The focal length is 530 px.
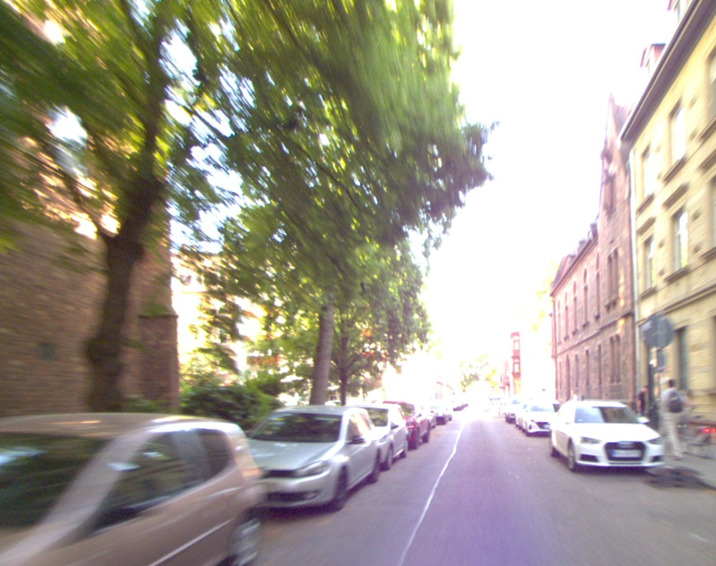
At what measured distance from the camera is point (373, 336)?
29.3 metres

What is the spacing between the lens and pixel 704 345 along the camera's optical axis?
42.2 feet

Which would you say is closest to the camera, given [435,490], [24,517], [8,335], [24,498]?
[24,517]

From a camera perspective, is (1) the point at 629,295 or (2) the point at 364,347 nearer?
(1) the point at 629,295

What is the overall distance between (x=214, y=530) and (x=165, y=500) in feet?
1.52

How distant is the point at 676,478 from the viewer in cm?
736

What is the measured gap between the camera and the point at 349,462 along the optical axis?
7918 millimetres

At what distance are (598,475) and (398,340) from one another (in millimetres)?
18278

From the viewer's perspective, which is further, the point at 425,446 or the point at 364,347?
the point at 364,347

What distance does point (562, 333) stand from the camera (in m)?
36.6

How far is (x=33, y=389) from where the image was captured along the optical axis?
18002 mm

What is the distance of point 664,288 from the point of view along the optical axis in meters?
16.1

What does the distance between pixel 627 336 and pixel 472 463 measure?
10947 mm

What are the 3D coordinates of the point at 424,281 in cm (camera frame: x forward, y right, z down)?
(2320, 304, -5)

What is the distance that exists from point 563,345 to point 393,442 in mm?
28116

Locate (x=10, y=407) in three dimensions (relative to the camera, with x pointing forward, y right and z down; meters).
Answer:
(17.15, -9.60, 3.76)

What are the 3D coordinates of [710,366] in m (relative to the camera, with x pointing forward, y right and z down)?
(12.37, 9.40, 2.03)

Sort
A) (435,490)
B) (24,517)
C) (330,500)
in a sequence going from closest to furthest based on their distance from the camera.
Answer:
1. (24,517)
2. (330,500)
3. (435,490)

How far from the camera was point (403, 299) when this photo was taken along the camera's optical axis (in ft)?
73.0

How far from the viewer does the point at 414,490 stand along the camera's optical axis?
921 cm

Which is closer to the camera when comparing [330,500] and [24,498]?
[24,498]

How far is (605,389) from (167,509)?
23.0 meters

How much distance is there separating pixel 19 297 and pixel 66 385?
3.04 meters
